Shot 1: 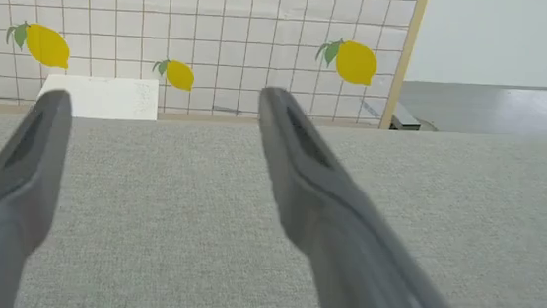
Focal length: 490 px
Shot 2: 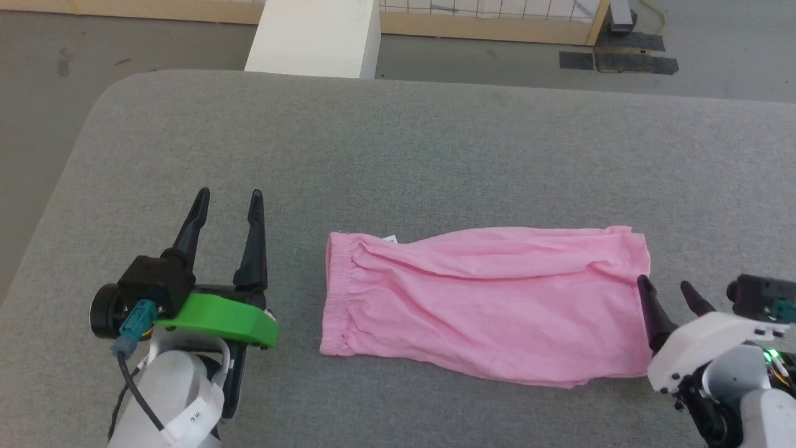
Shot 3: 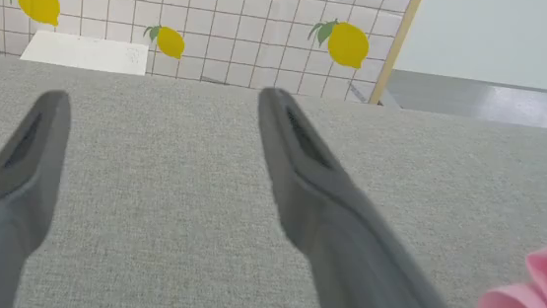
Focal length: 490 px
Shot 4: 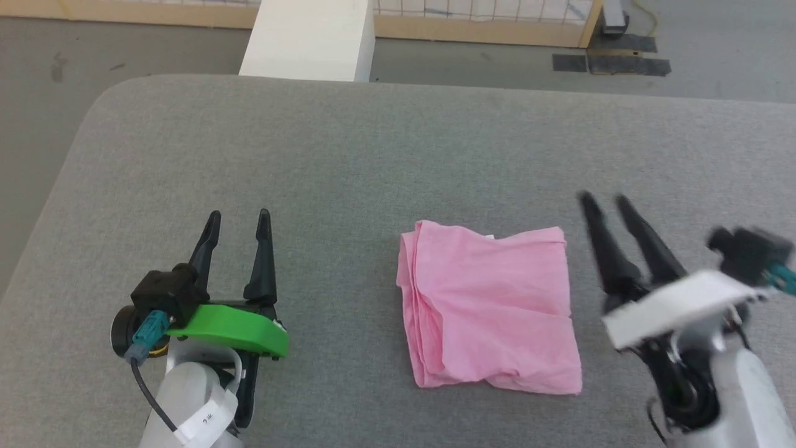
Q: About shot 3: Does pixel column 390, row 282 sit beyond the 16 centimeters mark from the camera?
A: no
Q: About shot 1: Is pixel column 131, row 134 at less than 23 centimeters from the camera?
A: no
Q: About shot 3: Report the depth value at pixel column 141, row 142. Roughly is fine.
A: Maybe 31 centimeters.
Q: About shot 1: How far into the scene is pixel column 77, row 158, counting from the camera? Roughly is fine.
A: I'd say 35 centimeters.
